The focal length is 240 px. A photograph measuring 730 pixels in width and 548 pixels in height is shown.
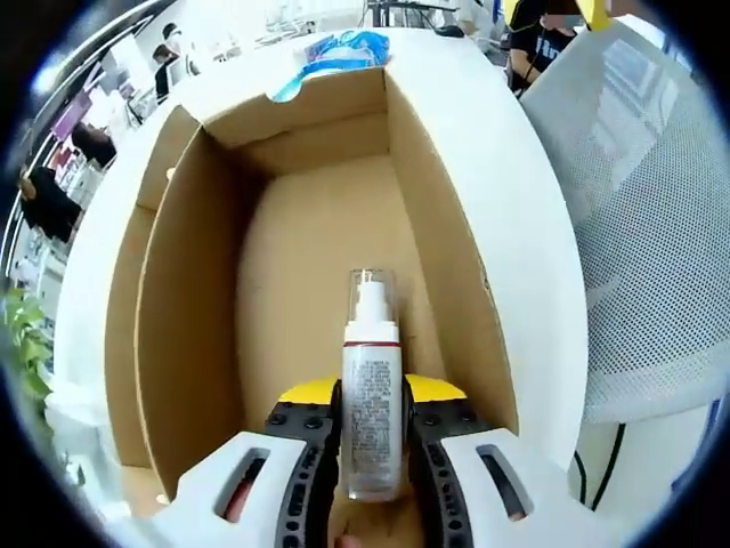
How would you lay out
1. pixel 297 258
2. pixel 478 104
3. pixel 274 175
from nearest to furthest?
pixel 297 258 → pixel 274 175 → pixel 478 104

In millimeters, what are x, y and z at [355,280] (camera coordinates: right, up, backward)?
(-10, -5, -134)

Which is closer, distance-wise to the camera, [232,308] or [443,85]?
[232,308]

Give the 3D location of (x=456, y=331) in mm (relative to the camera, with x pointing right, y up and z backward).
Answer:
(39, -28, -106)

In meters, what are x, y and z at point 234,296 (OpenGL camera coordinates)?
(-0.112, -0.020, -0.169)

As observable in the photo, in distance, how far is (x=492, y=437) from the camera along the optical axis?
0.05 metres

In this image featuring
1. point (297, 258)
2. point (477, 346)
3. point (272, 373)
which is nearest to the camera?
point (477, 346)

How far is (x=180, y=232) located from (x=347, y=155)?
155 millimetres

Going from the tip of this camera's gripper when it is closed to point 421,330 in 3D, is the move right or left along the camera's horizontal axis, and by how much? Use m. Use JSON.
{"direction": "right", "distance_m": 0.033}

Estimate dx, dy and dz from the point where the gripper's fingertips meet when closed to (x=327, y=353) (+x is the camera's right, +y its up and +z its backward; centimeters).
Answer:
(-2.8, -0.3, -2.6)

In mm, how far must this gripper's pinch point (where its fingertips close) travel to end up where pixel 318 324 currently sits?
50

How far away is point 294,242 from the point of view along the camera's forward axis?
0.594 feet

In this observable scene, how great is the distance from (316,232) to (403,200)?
2.91 inches

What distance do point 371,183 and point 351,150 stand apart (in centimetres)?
3.9

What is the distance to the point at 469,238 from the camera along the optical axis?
0.08 meters

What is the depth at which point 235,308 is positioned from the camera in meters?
0.17

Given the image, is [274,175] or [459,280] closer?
[459,280]

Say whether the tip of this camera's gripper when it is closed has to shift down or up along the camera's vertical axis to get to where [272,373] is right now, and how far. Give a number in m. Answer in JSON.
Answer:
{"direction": "down", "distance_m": 0.021}

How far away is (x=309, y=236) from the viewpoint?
7.16 inches

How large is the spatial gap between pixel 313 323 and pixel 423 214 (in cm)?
10.1

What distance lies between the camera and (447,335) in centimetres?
12.3

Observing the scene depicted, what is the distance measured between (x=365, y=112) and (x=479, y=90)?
25.1 cm

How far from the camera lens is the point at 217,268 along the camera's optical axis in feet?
0.51

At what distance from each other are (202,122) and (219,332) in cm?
16.8

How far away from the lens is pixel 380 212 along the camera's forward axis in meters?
0.18

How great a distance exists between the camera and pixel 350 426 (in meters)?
0.09

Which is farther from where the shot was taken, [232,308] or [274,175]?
[274,175]
